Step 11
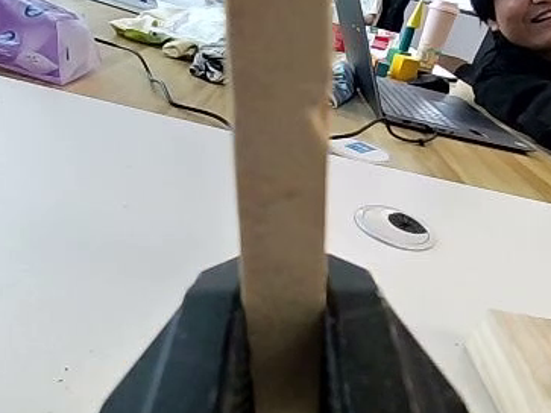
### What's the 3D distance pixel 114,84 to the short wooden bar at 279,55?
0.527m

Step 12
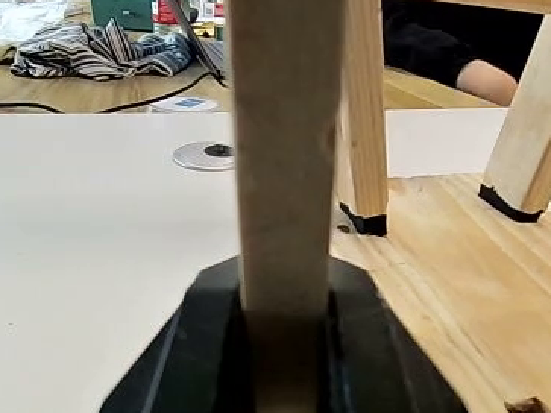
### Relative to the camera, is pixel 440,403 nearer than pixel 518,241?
Yes

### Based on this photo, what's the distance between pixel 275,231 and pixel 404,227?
roughly 0.186m

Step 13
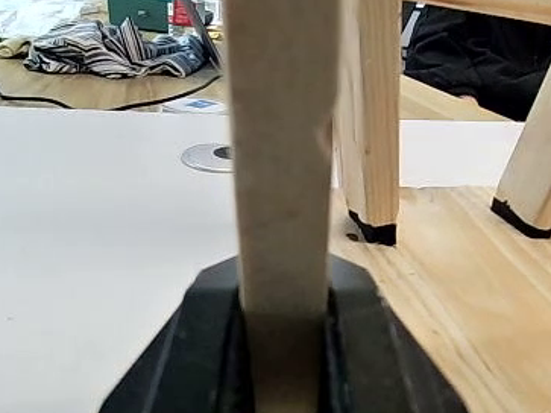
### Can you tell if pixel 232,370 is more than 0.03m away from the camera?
Yes

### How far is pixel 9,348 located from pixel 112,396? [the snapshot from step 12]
Around 0.138m, point to point.

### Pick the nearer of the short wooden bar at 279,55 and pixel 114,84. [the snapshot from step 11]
The short wooden bar at 279,55, by the look of it.

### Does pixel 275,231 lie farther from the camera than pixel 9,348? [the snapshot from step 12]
No

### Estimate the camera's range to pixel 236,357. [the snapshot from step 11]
It's about 0.065m away.

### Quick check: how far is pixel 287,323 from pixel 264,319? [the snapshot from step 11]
approx 0.004m

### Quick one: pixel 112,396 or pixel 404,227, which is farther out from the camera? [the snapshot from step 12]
Pixel 404,227 lies farther out.

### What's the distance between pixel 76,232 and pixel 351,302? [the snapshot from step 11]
Roughly 0.216m in a straight line.

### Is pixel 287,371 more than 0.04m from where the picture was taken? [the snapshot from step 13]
Yes

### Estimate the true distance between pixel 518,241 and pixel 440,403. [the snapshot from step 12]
~0.189m

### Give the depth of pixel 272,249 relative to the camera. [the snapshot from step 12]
It's about 0.065m away.

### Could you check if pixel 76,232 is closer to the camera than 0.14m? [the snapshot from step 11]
No

